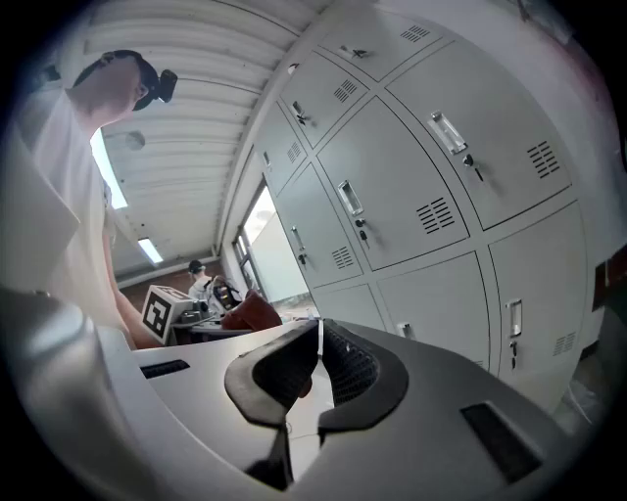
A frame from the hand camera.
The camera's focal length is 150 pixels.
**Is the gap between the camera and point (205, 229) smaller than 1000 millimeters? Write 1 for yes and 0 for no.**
0

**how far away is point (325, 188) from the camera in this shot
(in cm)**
Maybe 44.7 centimeters.

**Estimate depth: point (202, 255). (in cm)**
300.7 centimeters or so.

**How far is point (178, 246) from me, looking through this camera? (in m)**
It's about 2.578 meters away.

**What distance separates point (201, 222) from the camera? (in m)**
Depth: 2.422 meters.

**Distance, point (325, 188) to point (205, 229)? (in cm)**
It comes to 317.8 centimeters.

